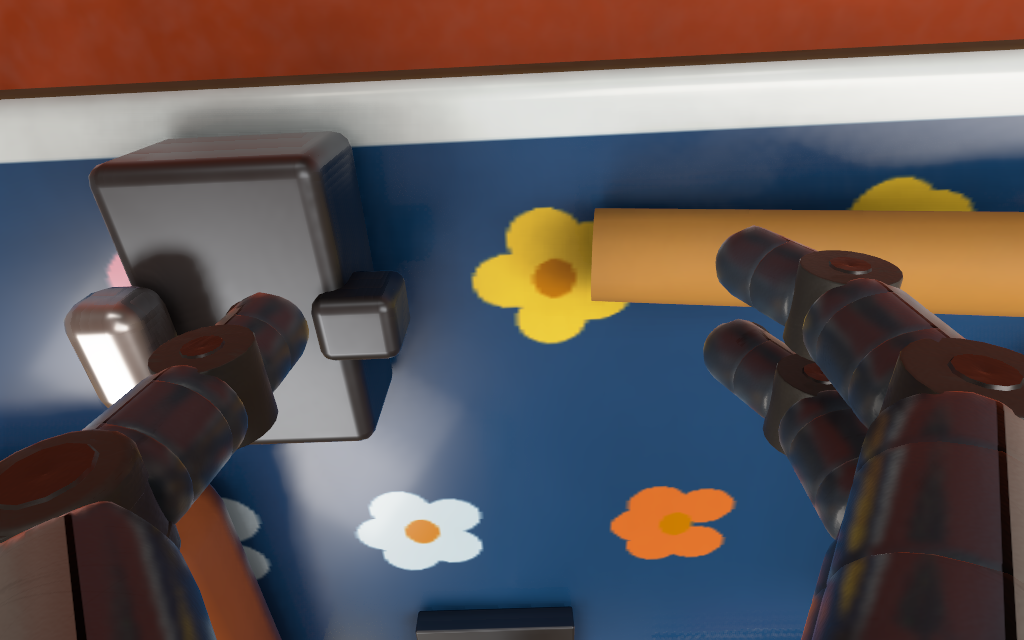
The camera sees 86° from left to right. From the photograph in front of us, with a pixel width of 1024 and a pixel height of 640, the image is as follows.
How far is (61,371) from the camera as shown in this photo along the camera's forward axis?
1.053ft

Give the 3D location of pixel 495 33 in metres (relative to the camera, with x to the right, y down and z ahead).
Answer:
(-0.028, -0.486, 0.939)

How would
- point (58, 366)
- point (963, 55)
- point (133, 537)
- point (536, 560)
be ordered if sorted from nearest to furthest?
point (133, 537) → point (963, 55) → point (58, 366) → point (536, 560)

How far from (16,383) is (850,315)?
0.42 meters

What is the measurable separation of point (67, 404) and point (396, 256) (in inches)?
8.99

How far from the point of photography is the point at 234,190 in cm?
20.9

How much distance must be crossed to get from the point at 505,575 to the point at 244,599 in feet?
0.58

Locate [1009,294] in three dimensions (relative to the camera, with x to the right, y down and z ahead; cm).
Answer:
(19.6, -1.0, 21.9)

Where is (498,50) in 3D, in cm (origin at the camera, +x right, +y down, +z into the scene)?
(-2.3, -46.3, 95.1)

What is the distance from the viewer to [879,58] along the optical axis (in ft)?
0.81

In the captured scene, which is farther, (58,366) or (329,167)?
(58,366)

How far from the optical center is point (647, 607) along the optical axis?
0.43 m

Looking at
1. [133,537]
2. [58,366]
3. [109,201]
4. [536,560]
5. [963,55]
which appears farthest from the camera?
[536,560]

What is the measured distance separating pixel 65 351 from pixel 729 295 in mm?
357

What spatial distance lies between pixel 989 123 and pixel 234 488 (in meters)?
0.47

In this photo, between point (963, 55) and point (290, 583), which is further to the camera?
point (290, 583)

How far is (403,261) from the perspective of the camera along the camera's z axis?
0.29 metres

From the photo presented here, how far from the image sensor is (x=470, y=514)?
0.38 metres

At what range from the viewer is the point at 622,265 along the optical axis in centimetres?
24.1

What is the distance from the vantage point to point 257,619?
1.249ft

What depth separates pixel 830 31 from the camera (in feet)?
3.08

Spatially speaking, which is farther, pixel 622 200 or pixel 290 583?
pixel 290 583

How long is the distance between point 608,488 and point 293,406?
0.21 meters
